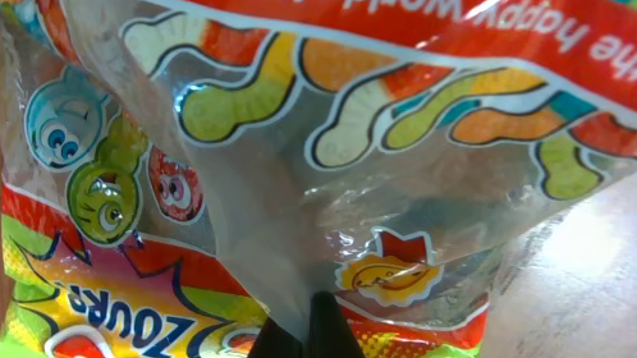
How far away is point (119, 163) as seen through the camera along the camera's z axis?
96mm

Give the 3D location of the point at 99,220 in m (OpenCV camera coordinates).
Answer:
(-0.054, 0.010, 0.100)

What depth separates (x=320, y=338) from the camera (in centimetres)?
7.5

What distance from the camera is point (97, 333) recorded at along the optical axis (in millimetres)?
105

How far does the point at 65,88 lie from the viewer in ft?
0.308

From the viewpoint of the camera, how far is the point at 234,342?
0.339 feet

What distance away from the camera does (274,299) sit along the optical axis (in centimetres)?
8.8

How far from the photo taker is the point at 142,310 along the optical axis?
0.104 meters

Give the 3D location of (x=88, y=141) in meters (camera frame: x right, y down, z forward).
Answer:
(-0.054, -0.009, 0.095)

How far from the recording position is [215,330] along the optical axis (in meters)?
0.103

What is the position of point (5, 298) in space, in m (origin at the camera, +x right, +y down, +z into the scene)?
(-0.108, 0.041, 0.138)

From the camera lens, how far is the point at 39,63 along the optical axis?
96 millimetres
